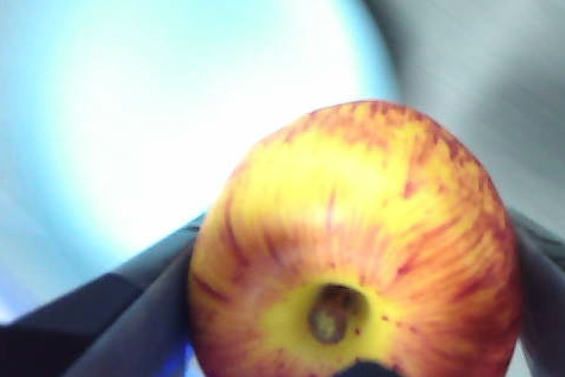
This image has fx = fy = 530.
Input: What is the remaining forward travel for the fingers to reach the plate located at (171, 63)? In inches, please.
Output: Estimated 5.6 in.
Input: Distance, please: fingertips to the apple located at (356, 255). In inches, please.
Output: The gap is 1.8 in.
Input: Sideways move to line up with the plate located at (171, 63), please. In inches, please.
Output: 3.6 in to the left or so.
